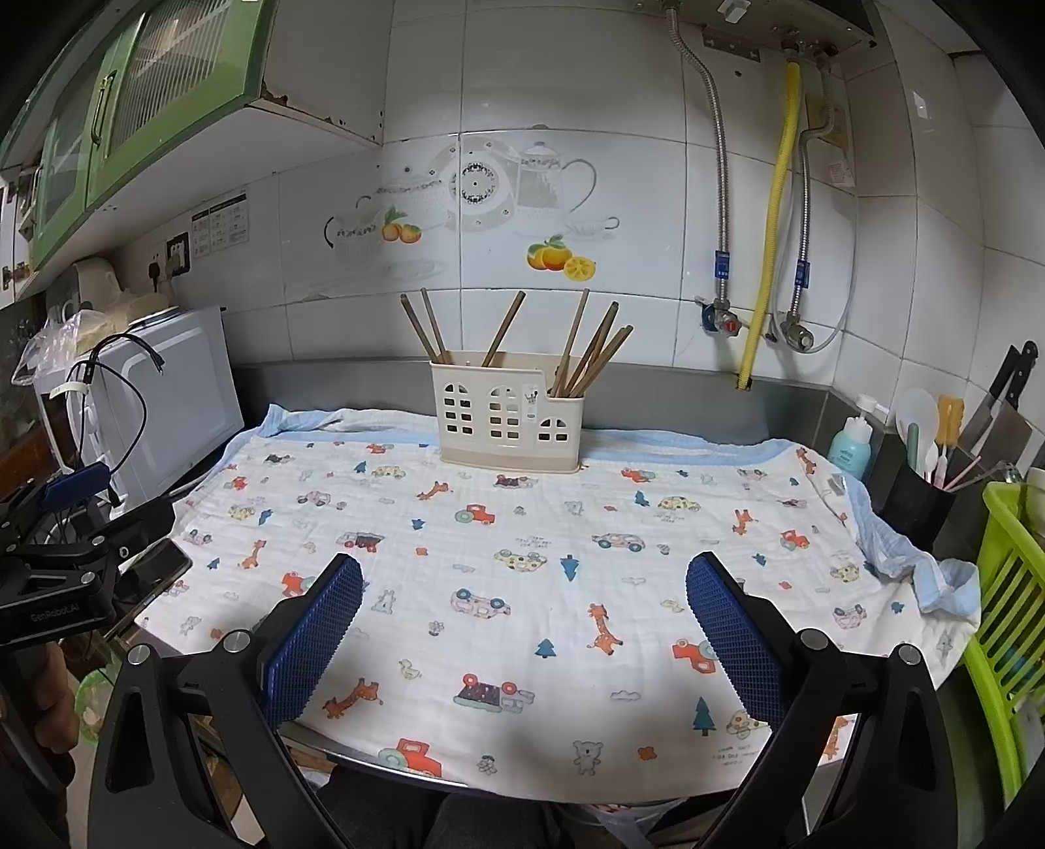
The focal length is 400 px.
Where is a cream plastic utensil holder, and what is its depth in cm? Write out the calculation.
Position in the image: (498, 416)
Opposite edges: (436, 408), (582, 414)
Span in the image = √((582 - 436)² + (414 - 408)²) = 146 px
Physical span ≈ 18.9 cm
Distance from the camera = focal length · physical span / span in the image = 400 · 18.9 / 146 = 51.8 cm
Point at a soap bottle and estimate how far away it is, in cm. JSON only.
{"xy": [850, 446], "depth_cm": 43.3}
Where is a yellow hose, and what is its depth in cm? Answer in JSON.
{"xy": [767, 287], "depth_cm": 48.7}
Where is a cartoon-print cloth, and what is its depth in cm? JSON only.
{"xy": [524, 646], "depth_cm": 29.9}
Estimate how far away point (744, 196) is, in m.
0.451
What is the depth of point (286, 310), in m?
0.604
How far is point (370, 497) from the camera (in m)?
0.477
